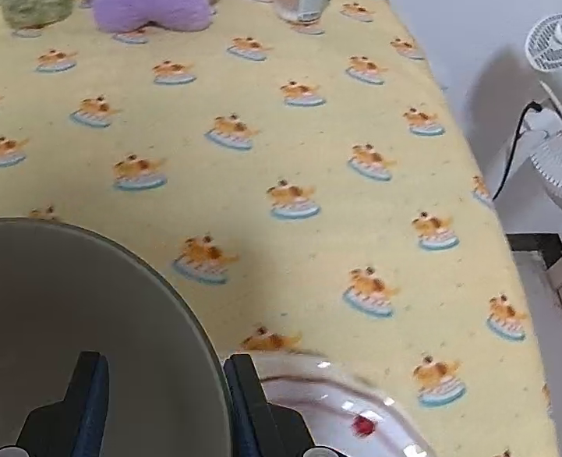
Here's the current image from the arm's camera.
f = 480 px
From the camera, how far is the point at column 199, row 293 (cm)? 30.5 cm
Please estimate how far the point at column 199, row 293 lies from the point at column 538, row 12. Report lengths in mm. 674 mm
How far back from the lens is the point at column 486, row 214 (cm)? 39.1 cm
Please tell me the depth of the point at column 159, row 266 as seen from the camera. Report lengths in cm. 31.1 cm
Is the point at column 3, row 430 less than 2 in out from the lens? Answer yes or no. no
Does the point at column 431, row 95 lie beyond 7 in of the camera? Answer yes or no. yes
